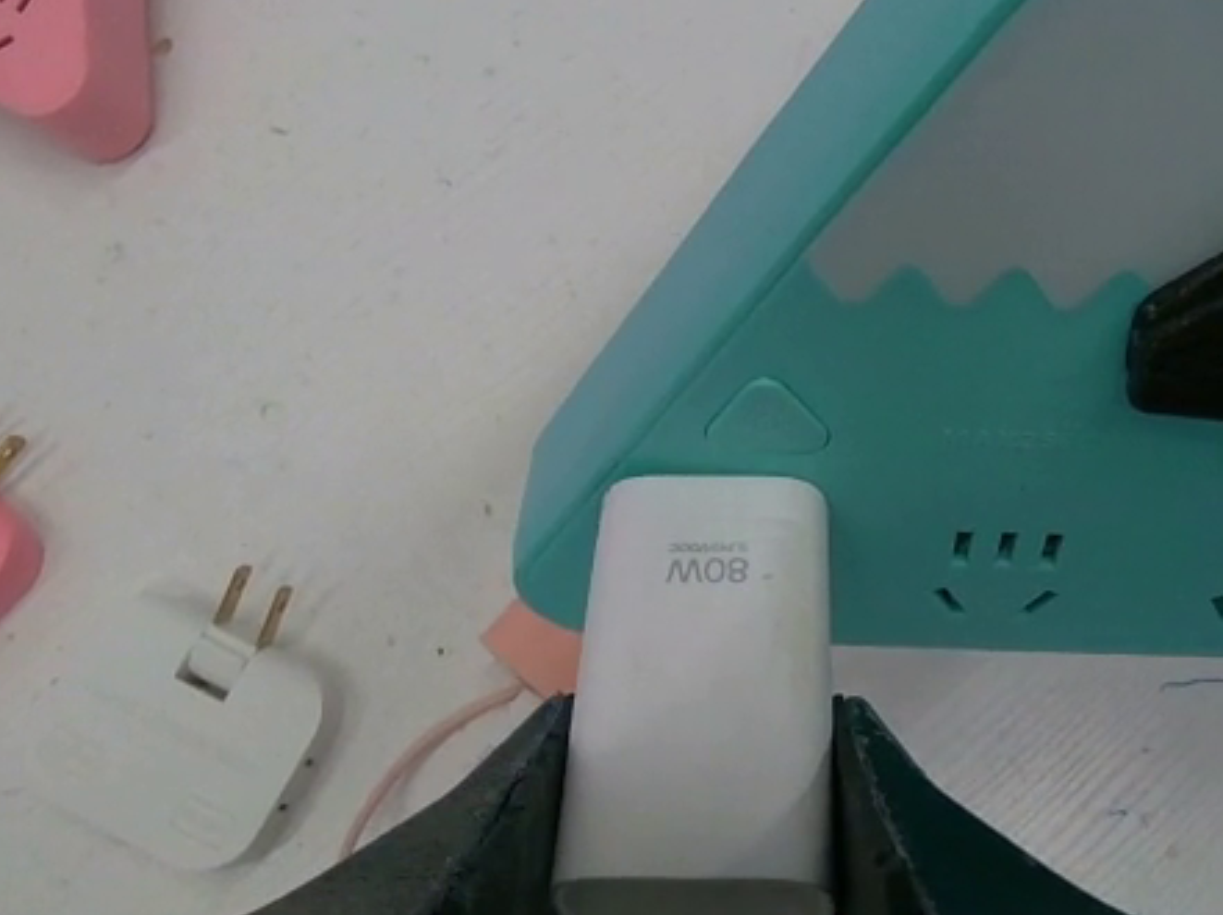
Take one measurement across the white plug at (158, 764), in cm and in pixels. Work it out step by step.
Physical size ≈ 5.6 cm
Endpoints: (119, 840), (231, 629)
Apparent size = √((231 − 119)² + (840 − 629)²) = 239 px
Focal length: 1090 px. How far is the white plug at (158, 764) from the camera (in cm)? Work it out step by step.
Distance = focal length × physical size ÷ apparent size = 1090 × 5.6 ÷ 239 = 25.5 cm
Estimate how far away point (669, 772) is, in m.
0.12
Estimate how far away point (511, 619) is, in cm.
26.9
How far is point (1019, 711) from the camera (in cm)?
30.1
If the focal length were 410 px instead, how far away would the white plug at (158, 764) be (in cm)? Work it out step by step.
Distance = focal length × physical size ÷ apparent size = 410 × 5.6 ÷ 239 = 9.6 cm
